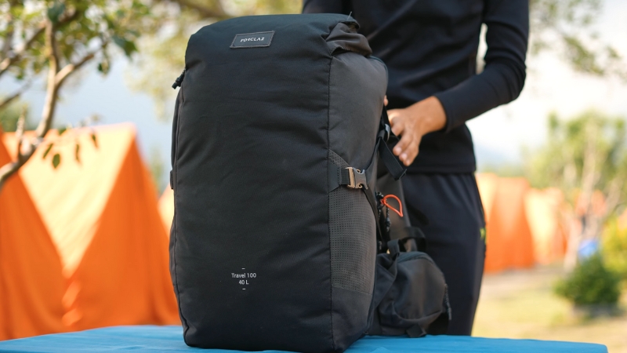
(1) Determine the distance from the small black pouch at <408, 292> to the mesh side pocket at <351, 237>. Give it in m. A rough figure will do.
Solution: around 0.21 m
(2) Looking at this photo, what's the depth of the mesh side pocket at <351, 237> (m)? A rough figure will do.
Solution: around 1.53 m
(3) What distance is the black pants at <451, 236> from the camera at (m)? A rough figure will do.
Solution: around 1.90 m
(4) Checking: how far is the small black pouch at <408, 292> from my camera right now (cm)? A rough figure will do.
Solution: around 169 cm
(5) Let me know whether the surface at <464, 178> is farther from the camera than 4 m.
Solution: no
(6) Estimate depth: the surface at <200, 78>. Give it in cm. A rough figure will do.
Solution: around 156 cm
